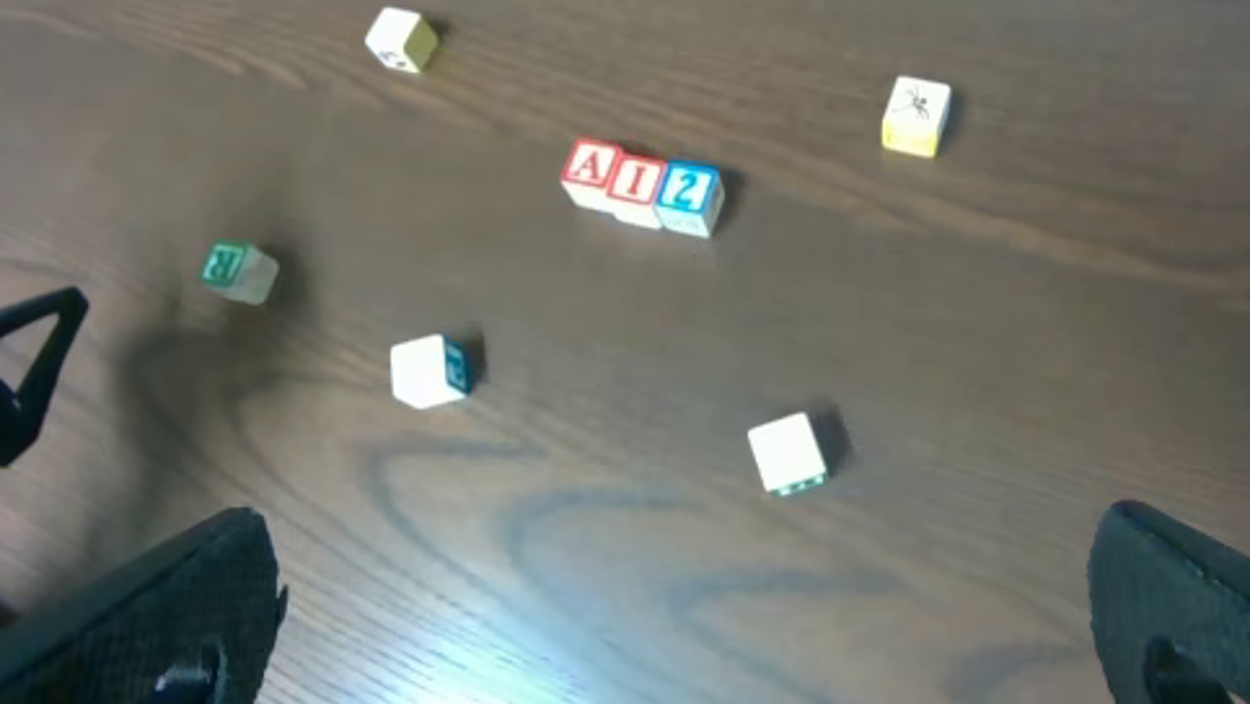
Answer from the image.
Q1. Suppose a fan blew on the block located at x=917, y=110 from the side that faces away from the centre of the picture. Which way would it get pushed, left or right?
(A) left
(B) right
A1. (A)

Q2. Pick the item nearer the photo's left edge: the block located at x=917, y=110 or the cube located at x=692, y=187?
(A) the cube
(B) the block
A2. (A)

